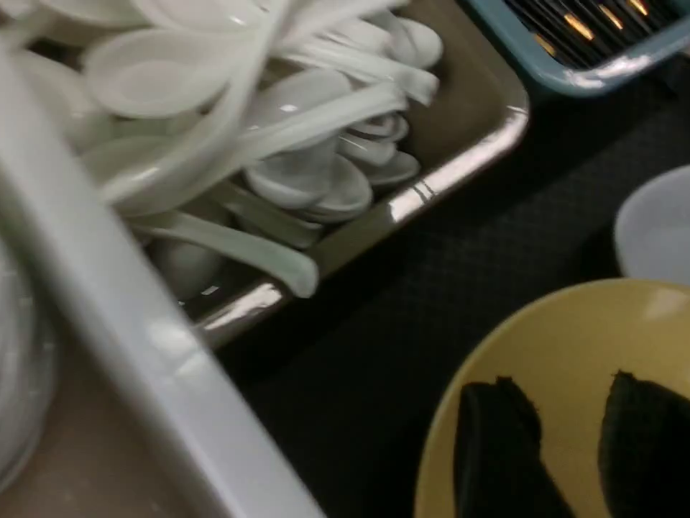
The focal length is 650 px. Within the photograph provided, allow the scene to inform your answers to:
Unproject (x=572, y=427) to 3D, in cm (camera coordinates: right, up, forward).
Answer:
(12.1, -9.0, 35.2)

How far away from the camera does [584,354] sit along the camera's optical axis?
32.9 centimetres

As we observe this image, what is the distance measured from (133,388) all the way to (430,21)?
25.0 centimetres

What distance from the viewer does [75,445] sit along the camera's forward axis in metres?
0.31

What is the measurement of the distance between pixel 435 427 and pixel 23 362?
164mm

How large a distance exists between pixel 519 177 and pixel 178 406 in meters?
0.30

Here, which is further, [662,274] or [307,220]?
[662,274]

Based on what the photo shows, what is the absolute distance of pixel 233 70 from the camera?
30.5 centimetres

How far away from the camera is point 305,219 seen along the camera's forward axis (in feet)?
1.02

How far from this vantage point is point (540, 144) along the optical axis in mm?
437

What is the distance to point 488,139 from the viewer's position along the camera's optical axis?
1.047 feet

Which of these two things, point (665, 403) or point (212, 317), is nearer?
point (665, 403)

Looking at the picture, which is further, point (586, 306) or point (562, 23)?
point (562, 23)

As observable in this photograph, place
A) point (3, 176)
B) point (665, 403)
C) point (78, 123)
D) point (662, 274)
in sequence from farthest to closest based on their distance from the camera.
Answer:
point (662, 274)
point (78, 123)
point (3, 176)
point (665, 403)

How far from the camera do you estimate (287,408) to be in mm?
340

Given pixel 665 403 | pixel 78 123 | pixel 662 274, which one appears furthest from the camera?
pixel 662 274

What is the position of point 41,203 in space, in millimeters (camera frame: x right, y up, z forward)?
(-101, 18, 213)

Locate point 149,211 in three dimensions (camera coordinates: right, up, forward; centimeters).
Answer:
(-9.0, 2.2, 29.8)

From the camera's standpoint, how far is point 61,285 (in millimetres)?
217

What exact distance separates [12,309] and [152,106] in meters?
0.11

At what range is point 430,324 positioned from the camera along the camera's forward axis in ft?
1.23

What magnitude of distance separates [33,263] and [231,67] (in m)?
0.13

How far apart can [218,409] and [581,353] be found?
0.20m
